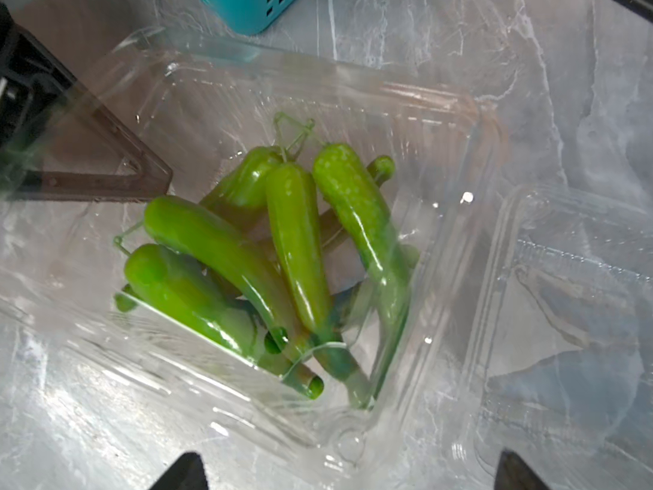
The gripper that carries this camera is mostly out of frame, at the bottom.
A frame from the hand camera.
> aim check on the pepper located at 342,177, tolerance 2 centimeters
no
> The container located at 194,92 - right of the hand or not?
no
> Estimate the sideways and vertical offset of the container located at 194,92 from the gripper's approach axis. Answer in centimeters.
left: 9.9 centimeters; up: 5.5 centimeters
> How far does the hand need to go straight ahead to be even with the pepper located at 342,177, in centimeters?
11.1 centimeters
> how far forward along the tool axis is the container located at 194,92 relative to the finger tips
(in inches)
8.1 inches
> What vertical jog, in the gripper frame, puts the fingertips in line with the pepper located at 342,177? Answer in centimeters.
up: 3.3 centimeters
